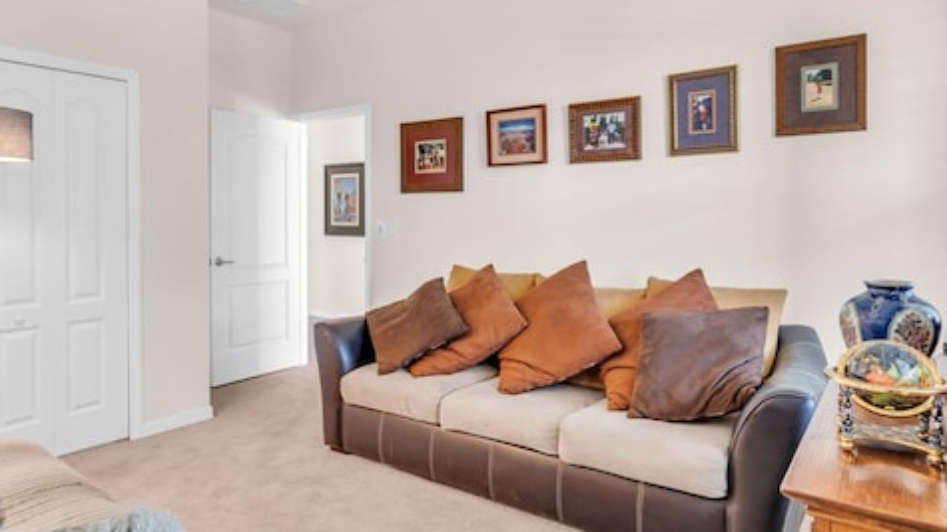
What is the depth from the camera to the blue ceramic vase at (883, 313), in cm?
143.1
